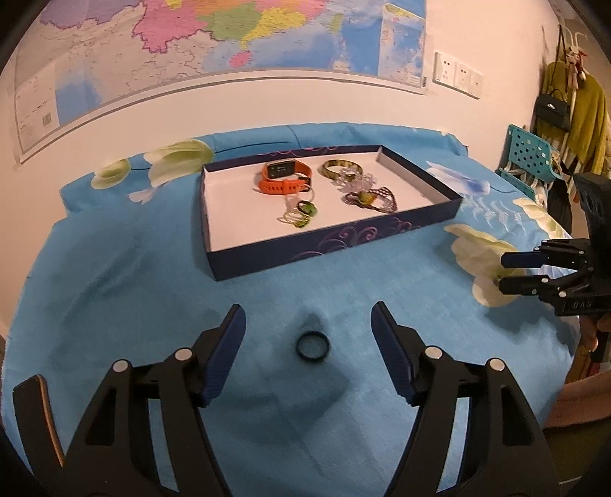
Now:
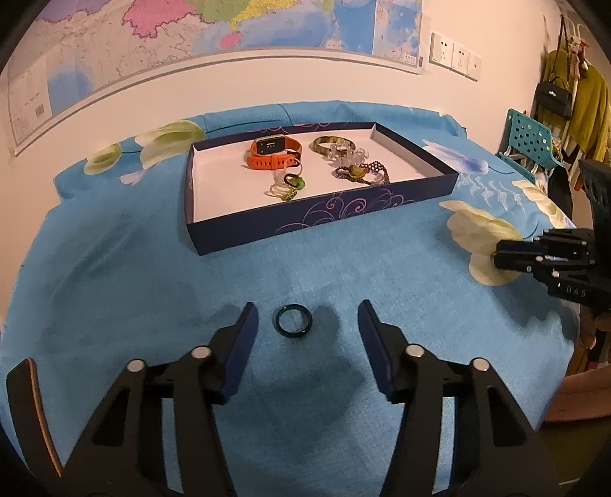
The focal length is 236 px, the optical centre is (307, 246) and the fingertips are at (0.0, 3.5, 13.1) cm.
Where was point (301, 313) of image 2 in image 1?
[319, 339]
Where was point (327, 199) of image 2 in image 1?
[340, 229]
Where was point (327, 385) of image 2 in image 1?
[344, 404]
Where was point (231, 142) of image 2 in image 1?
[242, 164]
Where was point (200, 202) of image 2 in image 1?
[215, 227]
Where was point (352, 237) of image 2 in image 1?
[363, 264]
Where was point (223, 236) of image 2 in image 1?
[241, 263]
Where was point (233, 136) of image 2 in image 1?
[243, 159]
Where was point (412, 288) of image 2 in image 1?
[420, 311]
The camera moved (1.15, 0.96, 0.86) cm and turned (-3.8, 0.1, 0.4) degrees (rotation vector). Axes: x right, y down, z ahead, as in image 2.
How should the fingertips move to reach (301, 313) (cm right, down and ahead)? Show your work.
Same point in image 1: (319, 339)
Lens distortion: small
Corrected for the turn = (319, 339) rotated by (3.8, -0.1, -0.4) degrees = (319, 321)
Parallax in x = 319 - 301 = 18 px
Pixels from centre = 319 - 307 = 12 px
Depth = (focal length × move right - pixels from centre × move ahead) / parallax = (236 × 1.15 - 12 × 0.86) / 18 = (271.4 - 10.32) / 18 = 261.08 / 18 = 14.5 cm
Right of the camera ≈ -0.4 cm
Down from the camera ≈ 4.3 cm
Offset = (right, down, depth) - fingertips = (-0.4, 4.3, 14.5) - (0.0, 3.5, 13.1) = (-0.4, 0.8, 1.4) cm
Between the fingers? maybe
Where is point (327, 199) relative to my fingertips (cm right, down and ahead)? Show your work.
Same point in image 1: (340, 229)
Lens distortion: small
Corrected for the turn = (340, 229) rotated by (3.8, -0.1, -0.4) degrees = (340, 213)
Parallax in y = 213 - 199 = 14 px
Pixels from centre = 213 - 246 = -33 px
Depth = (focal length × move down - pixels from centre × move ahead) / parallax = (236 × 0.96 - (-33) × 0.86) / 14 = (226.56 - (-28.38)) / 14 = 254.94 / 14 = 18.2 cm
Right of the camera = (x - centre x) × depth / focal length = (327 - 307) × 18.2 / 236 = 1.5 cm
Down from the camera = (y - centre y) × depth / focal length = (199 - 246) × 18.2 / 236 = -3.6 cm
Offset = (right, down, depth) - fingertips = (1.5, -3.6, 18.2) - (0.0, 3.5, 13.1) = (1.5, -7.1, 5.1) cm
Between the fingers? no
